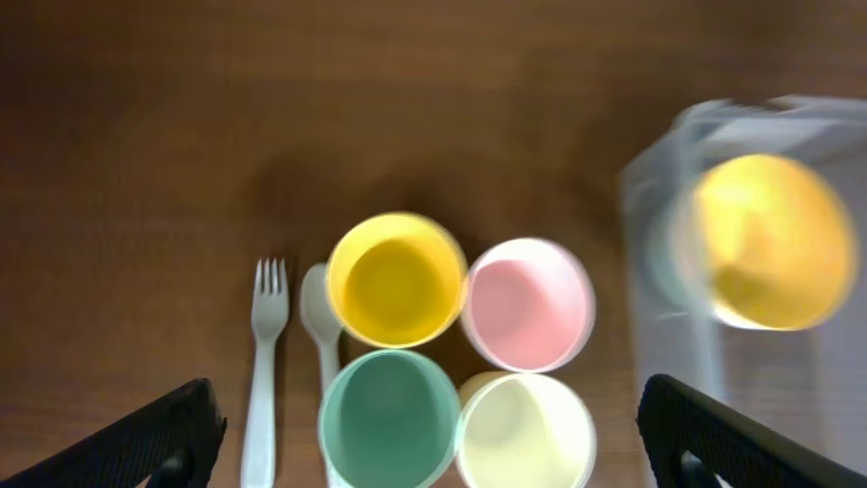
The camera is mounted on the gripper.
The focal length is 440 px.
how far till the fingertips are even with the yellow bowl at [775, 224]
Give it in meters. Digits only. 0.240
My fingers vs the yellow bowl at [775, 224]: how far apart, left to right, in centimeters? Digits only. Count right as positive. +26.3
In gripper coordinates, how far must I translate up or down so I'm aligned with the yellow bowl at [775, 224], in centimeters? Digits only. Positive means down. +6.1
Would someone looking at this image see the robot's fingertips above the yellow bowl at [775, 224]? no
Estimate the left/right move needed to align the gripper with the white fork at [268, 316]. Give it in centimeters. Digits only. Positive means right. -11.8
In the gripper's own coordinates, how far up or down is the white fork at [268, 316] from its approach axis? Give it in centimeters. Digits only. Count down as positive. +11.1
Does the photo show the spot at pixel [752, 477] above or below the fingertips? below
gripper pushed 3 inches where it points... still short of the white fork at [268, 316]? yes
